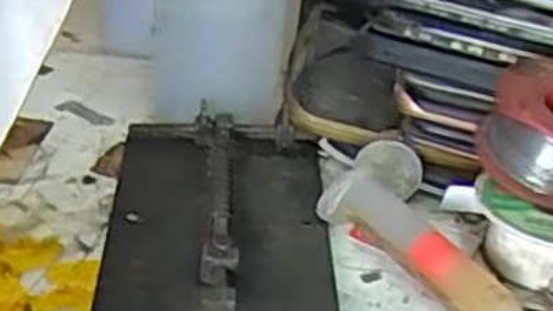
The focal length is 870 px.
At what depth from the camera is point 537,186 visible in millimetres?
307

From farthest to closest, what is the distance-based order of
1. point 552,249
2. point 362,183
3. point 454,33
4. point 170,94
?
point 170,94 → point 454,33 → point 362,183 → point 552,249

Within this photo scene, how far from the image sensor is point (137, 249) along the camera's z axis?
308 millimetres

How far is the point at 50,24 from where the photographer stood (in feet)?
4.893

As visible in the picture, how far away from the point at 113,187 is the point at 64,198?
0.019 m

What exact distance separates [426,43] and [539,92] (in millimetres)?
61

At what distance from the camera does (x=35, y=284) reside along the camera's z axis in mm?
285

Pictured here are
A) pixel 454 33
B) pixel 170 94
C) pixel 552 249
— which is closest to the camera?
pixel 552 249

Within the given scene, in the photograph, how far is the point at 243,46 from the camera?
14.02 inches

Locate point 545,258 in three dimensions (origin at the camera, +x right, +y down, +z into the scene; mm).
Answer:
(90, 34, 292)

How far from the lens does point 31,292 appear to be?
0.282 meters

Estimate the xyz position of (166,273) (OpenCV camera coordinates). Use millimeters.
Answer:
(-38, 40, 297)

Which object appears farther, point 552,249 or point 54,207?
point 54,207

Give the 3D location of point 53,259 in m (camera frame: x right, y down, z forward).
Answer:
(-0.076, 0.035, 0.296)

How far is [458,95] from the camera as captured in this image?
33.8 cm

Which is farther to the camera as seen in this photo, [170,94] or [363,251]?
[170,94]

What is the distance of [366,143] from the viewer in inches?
14.12

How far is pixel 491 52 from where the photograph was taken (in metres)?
0.349

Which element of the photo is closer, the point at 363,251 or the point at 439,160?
the point at 363,251

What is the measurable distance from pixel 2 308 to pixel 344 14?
0.242 metres

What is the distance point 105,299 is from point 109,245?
0.030 meters

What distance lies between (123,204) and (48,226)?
0.100 feet

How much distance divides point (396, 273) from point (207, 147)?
0.319ft
